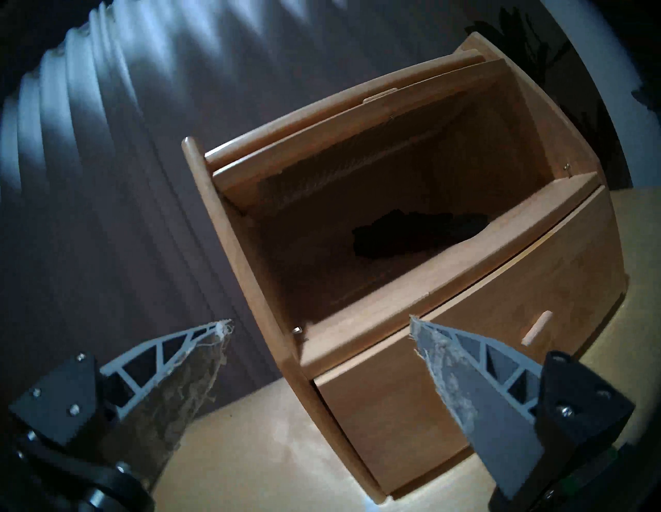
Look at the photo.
Tell which is farther away: pixel (385,425) or pixel (157,69).
Pixel (157,69).

Tell which is farther away: pixel (167,44) or pixel (423,148).
Pixel (167,44).

Tell which is farther away: pixel (138,199) or pixel (265,495).
Pixel (138,199).

Pixel (265,495) is how far from pixel (232,56)?
About 1.463 m, straight-line.

What depth does the camera see pixel (232,56) at?
Estimated at 1.013 m.

If you stretched a string from pixel (167,44) straight to pixel (423,148), how long would it be?
Roughly 1.313 m.

